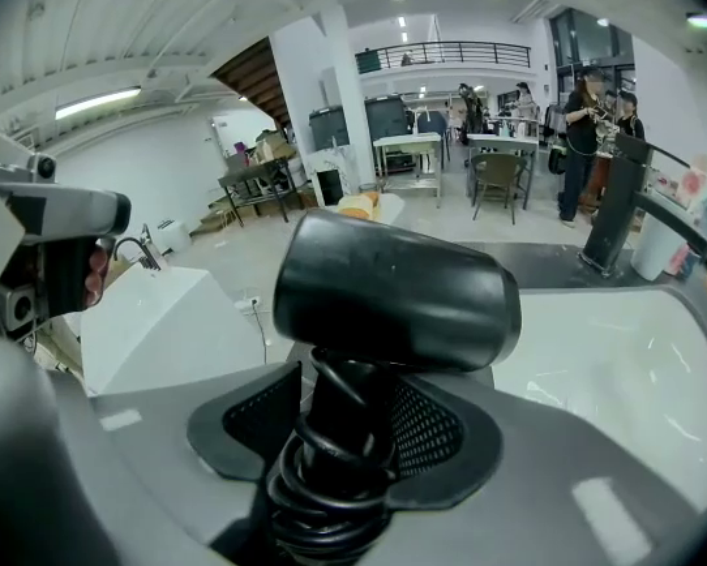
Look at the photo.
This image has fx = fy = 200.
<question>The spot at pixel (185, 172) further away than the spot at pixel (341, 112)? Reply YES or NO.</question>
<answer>YES</answer>
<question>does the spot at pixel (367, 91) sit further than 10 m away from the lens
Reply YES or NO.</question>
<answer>NO</answer>
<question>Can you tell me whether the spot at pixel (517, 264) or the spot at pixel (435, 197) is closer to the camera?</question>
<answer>The spot at pixel (517, 264) is closer to the camera.</answer>
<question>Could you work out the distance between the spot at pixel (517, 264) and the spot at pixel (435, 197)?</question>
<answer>Roughly 2.46 m.</answer>
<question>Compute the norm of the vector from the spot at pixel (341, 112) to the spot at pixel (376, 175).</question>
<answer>About 0.93 m.</answer>
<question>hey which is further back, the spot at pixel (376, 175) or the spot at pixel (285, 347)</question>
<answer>The spot at pixel (376, 175) is the farther one.</answer>
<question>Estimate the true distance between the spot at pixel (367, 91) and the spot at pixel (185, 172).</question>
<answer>It comes to 5.96 m.</answer>
